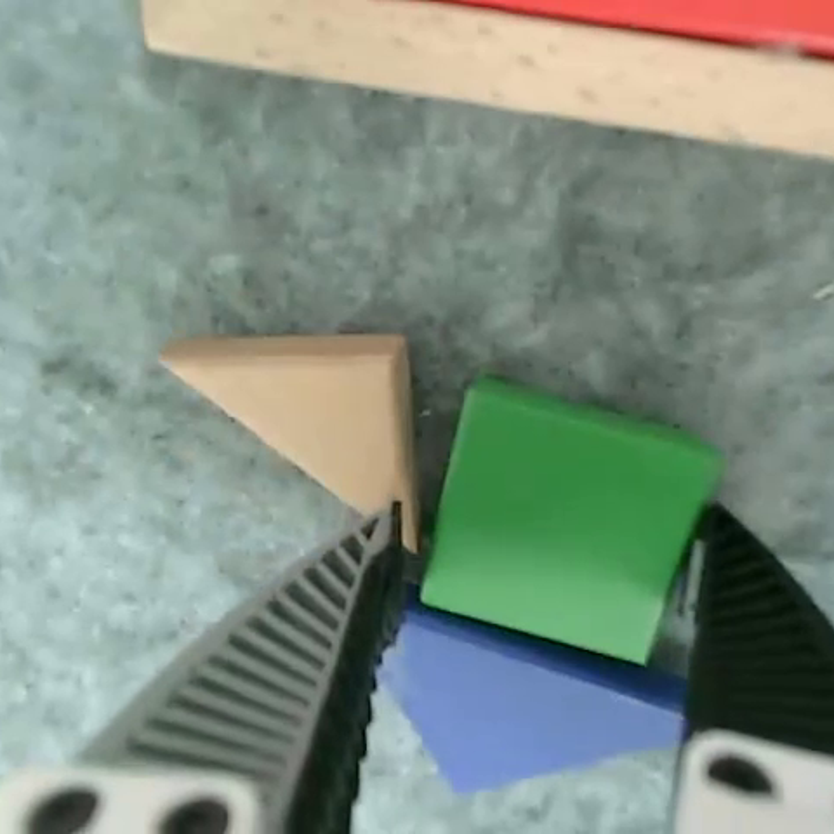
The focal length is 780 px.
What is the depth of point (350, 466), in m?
0.116
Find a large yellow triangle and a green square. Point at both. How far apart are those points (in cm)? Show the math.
Large yellow triangle: pixel (325, 400), depth ≈ 11.1 cm
Green square: pixel (572, 504), depth ≈ 10.9 cm
Offset in the image plane ≈ 3.8 cm
Depth offset = 11.1 - 10.9 = 0.2 cm
Distance = sqrt(offset in the image plane^2 + depth offset^2) = sqrt(3.8^2 + 0.2^2) = 3.8 cm
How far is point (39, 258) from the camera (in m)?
0.118
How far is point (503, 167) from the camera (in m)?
0.105
